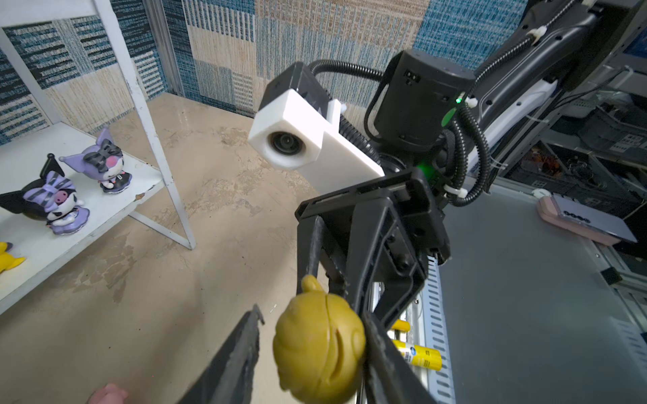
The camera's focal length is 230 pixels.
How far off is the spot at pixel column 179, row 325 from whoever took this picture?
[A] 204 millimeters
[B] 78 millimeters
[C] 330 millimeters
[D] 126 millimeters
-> C
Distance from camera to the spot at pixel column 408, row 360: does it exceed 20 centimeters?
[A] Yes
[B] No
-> A
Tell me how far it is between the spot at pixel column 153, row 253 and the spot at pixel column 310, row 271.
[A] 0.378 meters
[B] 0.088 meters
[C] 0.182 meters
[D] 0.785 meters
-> A
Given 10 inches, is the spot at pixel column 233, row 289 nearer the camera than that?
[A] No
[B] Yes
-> A
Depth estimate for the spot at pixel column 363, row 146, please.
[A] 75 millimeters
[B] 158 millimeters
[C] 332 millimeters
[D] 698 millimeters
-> B
